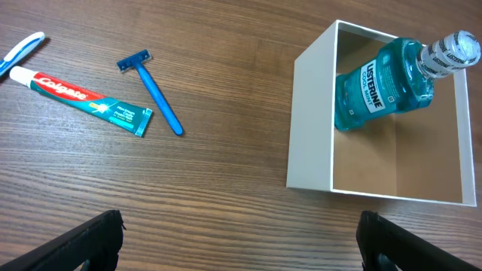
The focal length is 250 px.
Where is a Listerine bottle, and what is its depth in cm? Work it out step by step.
Position in the image: (387, 87)
Endpoints: (393, 41), (414, 108)
Span in pixels = sqrt((414 - 393)^2 + (108 - 41)^2) = 70 px
Actual span: about 7.1 cm
Depth = focal length * actual span / span in pixels = 250 * 7.1 / 70 = 25.4 cm
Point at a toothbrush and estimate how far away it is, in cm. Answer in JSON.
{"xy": [22, 49], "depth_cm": 26.9}
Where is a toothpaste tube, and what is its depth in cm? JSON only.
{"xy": [126, 115], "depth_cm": 28.1}
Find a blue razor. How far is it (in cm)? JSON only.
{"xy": [132, 62], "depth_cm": 29.4}
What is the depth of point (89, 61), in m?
0.292
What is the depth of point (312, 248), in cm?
32.0
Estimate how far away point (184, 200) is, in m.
0.292
